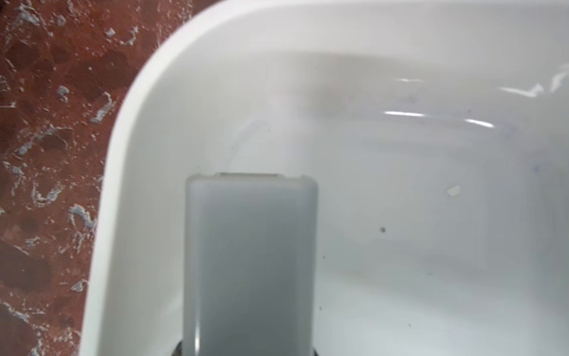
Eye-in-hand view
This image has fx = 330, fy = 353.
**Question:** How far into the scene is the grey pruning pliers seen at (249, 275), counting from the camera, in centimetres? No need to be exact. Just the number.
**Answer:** 6

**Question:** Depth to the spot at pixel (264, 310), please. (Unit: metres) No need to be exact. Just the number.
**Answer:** 0.07

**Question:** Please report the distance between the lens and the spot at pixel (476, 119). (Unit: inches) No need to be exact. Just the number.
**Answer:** 6

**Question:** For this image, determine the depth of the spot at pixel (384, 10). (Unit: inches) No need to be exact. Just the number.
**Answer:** 4

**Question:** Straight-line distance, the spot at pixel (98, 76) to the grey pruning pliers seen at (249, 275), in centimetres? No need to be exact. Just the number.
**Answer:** 15

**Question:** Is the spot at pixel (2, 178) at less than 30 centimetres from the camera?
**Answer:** yes

